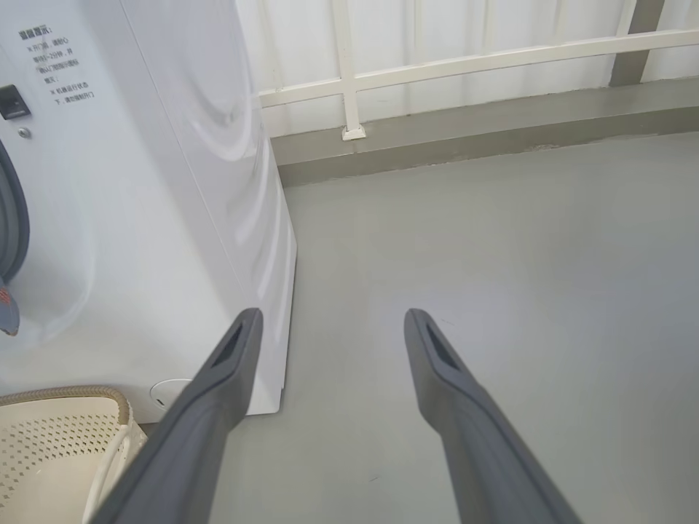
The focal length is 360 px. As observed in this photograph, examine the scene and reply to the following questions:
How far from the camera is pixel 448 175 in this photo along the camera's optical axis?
1021 millimetres

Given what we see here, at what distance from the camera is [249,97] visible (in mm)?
521

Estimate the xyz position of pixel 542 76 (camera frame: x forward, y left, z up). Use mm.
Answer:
(1144, -603, 584)

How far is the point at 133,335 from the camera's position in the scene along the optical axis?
36.7 cm

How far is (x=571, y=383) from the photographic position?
0.498 m

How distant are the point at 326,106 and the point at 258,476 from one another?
38.67 inches

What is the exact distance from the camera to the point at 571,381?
0.499 meters

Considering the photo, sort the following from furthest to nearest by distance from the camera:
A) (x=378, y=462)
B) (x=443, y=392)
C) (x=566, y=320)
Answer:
(x=566, y=320)
(x=378, y=462)
(x=443, y=392)

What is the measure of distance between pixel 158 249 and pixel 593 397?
54.8 cm

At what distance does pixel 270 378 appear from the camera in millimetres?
463

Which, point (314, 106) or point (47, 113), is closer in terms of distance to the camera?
point (47, 113)

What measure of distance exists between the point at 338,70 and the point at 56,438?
1.026 m

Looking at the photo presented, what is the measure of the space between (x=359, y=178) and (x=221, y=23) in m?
0.689

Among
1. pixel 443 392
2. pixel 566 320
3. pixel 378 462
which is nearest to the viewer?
pixel 443 392

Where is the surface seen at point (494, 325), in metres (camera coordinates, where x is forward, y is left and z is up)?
(0.589, -0.231, -0.102)

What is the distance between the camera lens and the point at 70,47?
0.652 ft

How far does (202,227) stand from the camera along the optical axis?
1.036ft

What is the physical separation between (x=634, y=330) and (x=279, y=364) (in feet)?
1.733

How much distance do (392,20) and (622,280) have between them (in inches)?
32.45

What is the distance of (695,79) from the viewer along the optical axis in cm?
113.1

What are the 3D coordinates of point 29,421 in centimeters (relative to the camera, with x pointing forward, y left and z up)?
(43.8, 43.5, -21.9)

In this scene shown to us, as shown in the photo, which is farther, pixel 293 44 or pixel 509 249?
pixel 293 44

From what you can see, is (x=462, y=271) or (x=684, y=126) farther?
(x=684, y=126)
